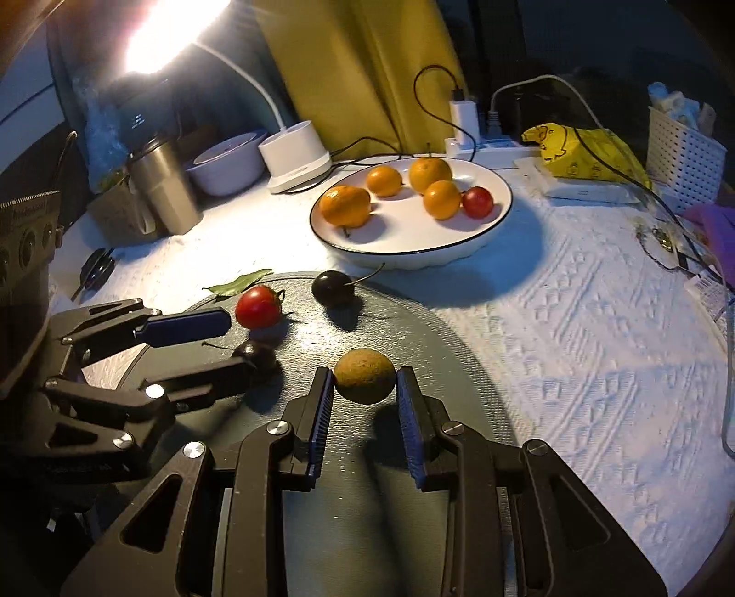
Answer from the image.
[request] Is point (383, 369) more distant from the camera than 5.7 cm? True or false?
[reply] True
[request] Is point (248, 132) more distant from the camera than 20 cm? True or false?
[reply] True
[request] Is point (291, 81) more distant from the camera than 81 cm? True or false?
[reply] False
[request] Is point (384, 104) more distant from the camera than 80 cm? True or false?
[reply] False
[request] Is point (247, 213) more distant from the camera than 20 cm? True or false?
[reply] True
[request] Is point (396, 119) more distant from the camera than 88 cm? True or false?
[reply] False
